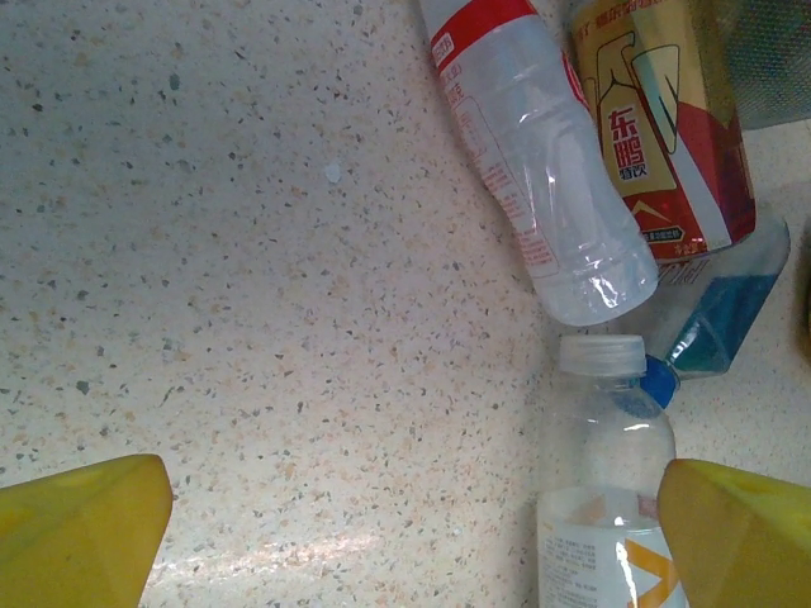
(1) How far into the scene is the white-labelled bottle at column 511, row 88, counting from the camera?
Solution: 0.193 meters
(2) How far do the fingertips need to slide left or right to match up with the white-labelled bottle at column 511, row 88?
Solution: right by 0.038 meters
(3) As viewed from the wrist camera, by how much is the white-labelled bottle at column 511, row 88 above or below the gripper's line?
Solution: up by 0.061 meters
